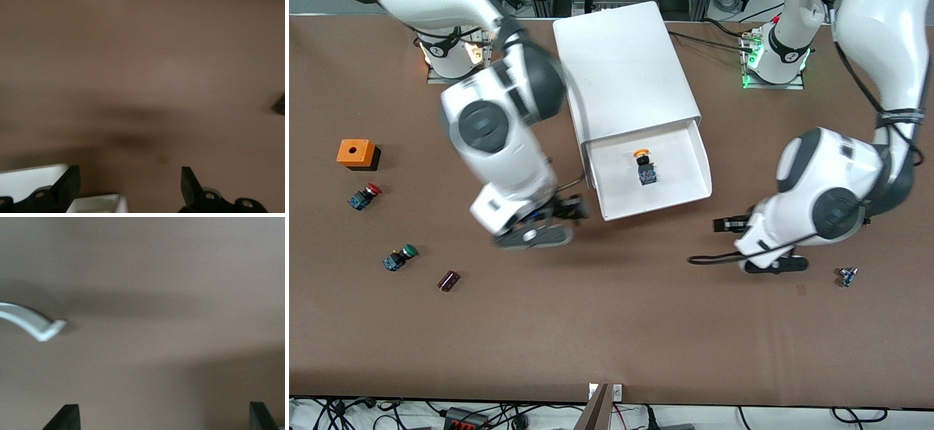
Prompt: Fingertips to the white clip at column 13, row 312: how far in centimetres? Answer in JSON.
Response: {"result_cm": 26.9}

